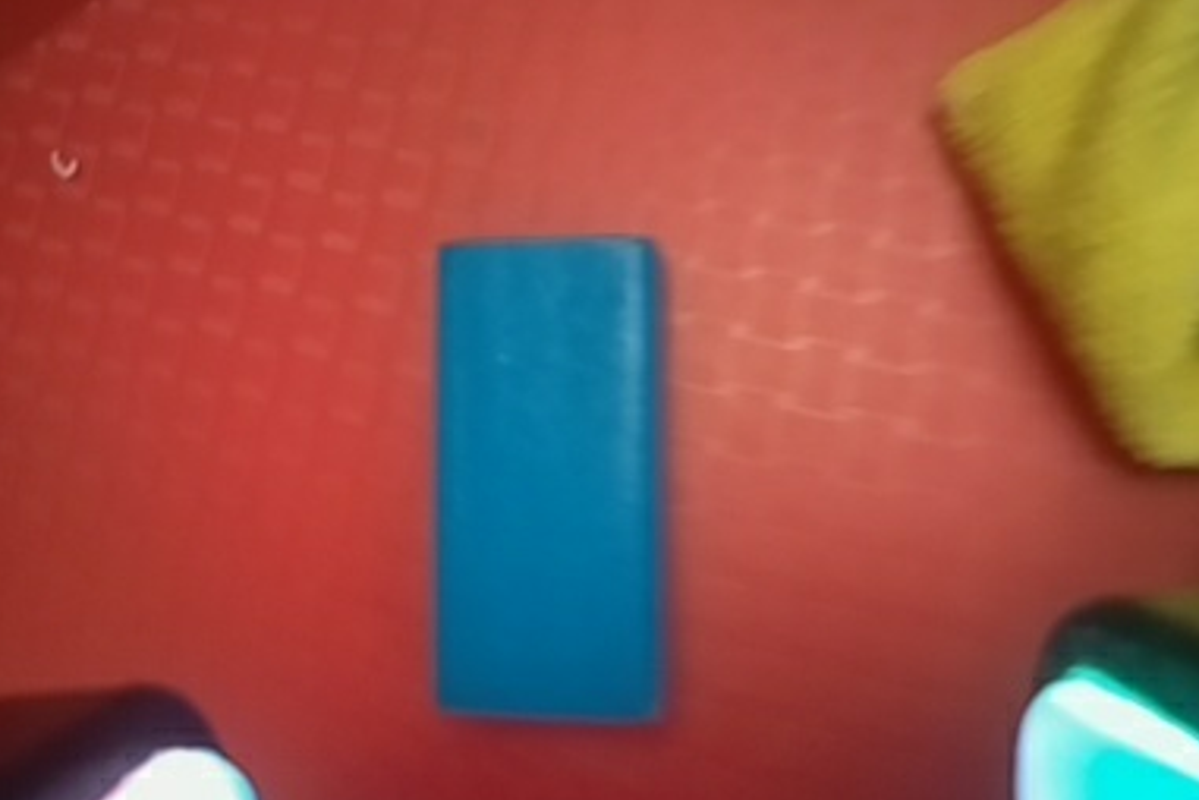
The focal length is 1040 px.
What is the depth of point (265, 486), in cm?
15.3
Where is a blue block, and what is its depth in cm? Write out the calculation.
Position in the image: (549, 319)
Endpoints: (552, 240), (552, 719)
Size in the image = 719 − 240 = 479 px
Actual size ≈ 6.2 cm
Distance from the camera = focal length × actual size / size in the image = 1040 × 6.2 / 479 = 13.5 cm
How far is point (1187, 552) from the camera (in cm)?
13.5
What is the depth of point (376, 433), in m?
0.152
